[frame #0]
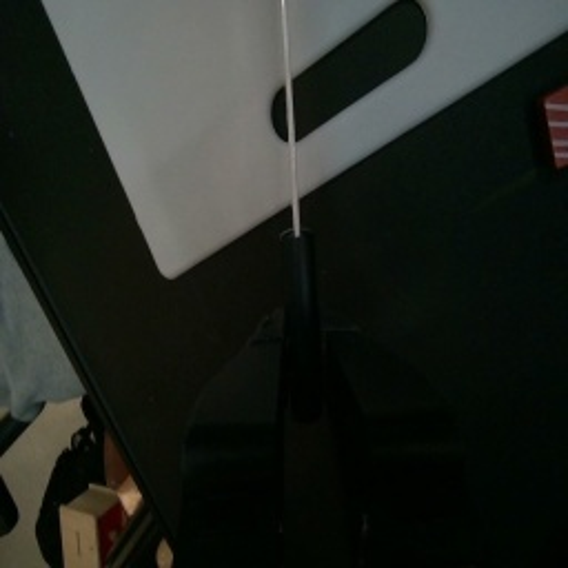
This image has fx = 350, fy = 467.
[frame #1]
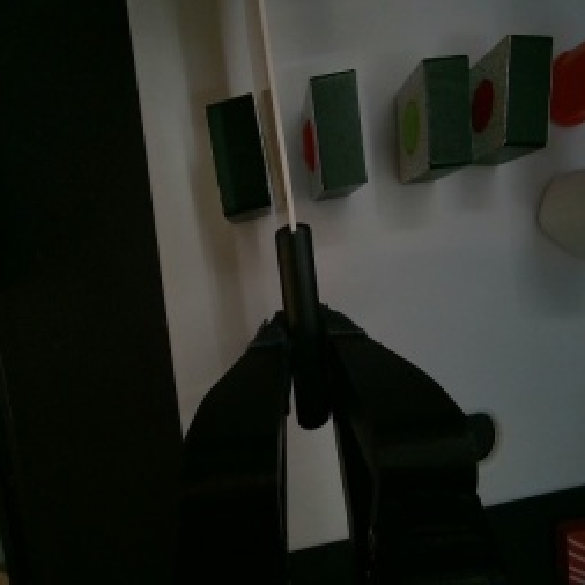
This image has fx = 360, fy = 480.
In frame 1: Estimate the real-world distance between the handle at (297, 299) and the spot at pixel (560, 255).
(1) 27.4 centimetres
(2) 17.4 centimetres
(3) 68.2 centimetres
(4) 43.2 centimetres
2
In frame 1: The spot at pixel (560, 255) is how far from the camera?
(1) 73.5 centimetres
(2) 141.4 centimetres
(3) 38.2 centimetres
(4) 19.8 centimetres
4
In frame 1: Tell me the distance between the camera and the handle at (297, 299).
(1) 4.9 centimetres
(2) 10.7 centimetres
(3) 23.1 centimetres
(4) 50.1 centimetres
2
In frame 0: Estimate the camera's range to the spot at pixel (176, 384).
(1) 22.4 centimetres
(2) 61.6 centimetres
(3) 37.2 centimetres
1
